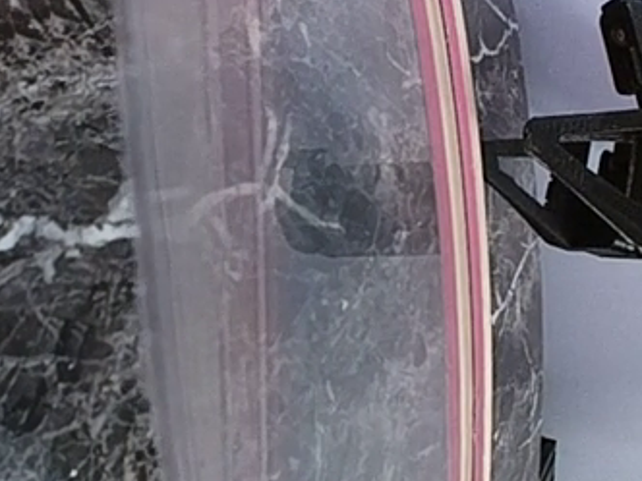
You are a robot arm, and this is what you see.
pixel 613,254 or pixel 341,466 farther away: pixel 613,254
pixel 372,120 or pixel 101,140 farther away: pixel 372,120
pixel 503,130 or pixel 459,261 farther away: pixel 503,130
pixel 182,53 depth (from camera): 0.163m
